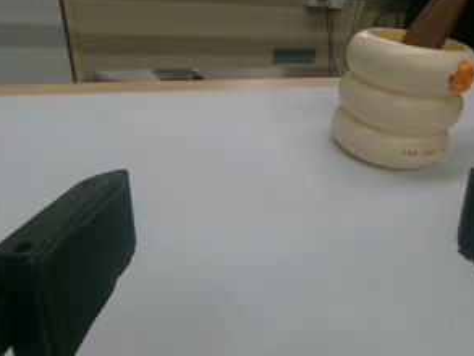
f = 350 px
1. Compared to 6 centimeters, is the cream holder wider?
Yes.
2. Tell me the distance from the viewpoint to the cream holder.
25.8 centimeters.
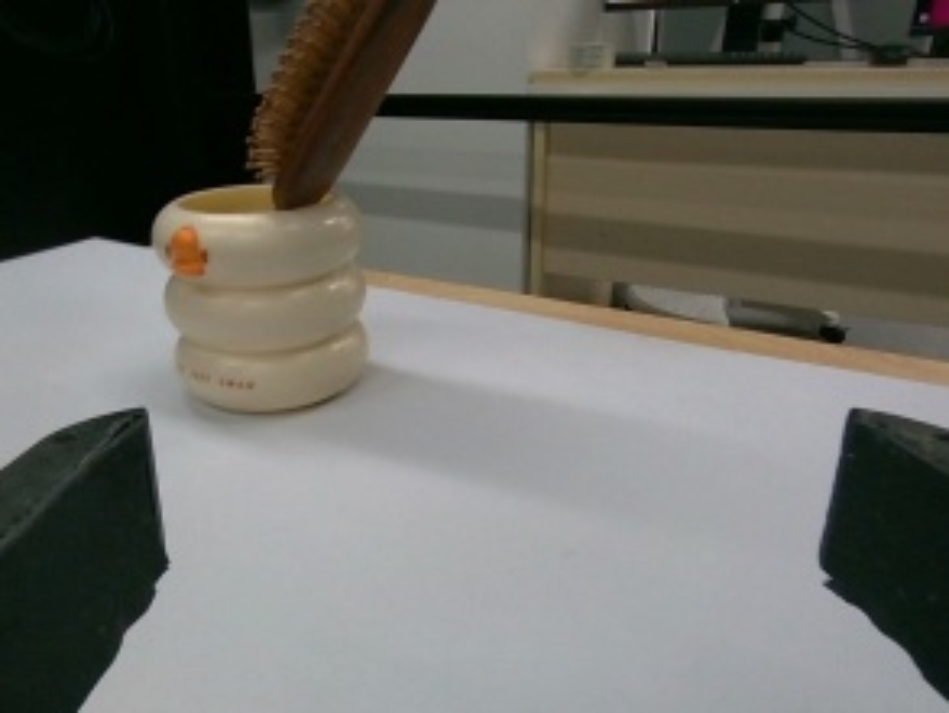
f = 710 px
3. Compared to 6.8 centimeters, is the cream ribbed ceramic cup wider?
Yes.
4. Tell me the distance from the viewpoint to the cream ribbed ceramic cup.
32.4 centimeters.
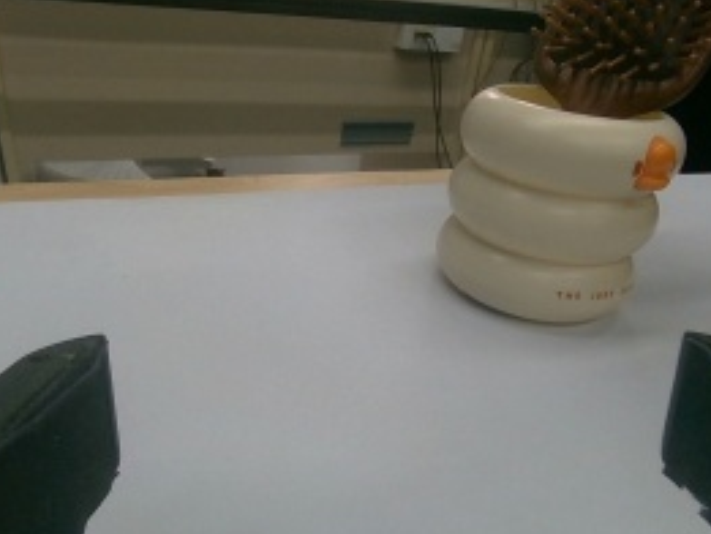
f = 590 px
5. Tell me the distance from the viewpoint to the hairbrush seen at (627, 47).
26.7 centimeters.
